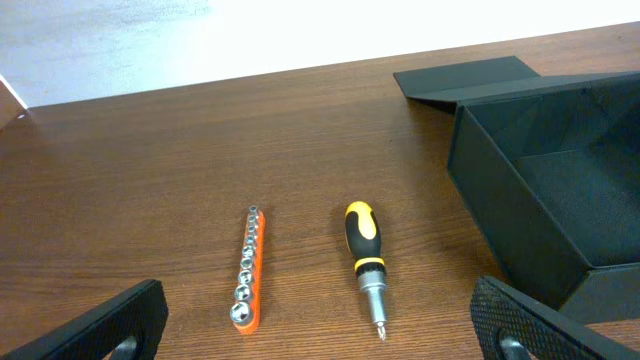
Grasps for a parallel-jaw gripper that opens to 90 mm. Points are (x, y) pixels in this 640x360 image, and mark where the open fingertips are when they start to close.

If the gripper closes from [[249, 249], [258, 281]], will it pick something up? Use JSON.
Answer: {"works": false, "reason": "too_narrow"}

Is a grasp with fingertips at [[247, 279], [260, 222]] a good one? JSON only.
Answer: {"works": false, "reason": "too_narrow"}

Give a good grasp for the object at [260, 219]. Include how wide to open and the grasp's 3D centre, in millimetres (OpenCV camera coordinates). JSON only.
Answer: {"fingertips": [[234, 266], [273, 262]], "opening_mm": 36, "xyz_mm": [-60, 76, 294]}

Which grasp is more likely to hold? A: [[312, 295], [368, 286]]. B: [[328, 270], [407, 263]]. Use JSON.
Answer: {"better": "B", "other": "finger_hits_object"}

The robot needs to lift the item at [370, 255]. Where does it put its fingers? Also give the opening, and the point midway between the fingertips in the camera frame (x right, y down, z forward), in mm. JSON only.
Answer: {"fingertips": [[342, 271], [395, 264]], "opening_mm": 46, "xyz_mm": [41, 74, 275]}

